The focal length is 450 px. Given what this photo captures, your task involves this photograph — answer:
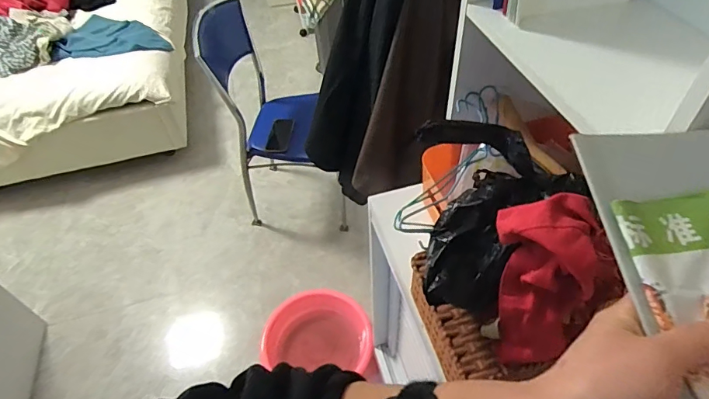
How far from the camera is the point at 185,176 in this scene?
205.9 cm

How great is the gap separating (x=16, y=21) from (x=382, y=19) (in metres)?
2.037

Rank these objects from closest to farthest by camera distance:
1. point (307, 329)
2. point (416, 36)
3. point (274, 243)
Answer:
point (416, 36) < point (307, 329) < point (274, 243)

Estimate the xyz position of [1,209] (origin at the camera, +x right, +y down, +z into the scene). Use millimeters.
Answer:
(-1422, 37, 1835)

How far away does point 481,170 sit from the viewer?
2.432 feet

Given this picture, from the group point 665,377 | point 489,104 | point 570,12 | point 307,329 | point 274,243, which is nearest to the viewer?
point 665,377

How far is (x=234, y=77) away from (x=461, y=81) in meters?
2.008

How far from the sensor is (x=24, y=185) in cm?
183.6

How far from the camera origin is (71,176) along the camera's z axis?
190.3 cm

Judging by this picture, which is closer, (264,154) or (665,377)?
(665,377)

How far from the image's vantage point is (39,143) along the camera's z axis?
1.806 meters

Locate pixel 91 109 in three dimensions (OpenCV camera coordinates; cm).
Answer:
(-108.5, -37.5, 185.4)

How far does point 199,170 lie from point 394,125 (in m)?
1.465

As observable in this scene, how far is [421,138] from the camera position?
0.563 meters

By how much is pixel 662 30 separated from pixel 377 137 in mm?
497

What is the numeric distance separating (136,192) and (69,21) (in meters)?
0.972

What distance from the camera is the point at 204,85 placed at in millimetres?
2504

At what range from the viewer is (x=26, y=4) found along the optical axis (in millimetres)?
2032

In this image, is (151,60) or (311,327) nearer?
(311,327)

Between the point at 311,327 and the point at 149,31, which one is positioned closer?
the point at 311,327

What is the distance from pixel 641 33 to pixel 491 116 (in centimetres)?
23.3

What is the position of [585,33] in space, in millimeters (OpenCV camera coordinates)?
(317, -228, 600)

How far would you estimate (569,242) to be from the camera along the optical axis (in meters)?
0.432
